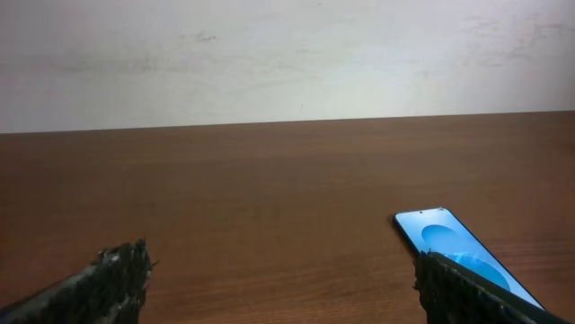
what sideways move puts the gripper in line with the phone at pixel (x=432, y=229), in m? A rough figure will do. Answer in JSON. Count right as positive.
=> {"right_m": 0.17}
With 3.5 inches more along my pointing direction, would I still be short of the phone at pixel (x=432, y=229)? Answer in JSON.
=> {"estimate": true}
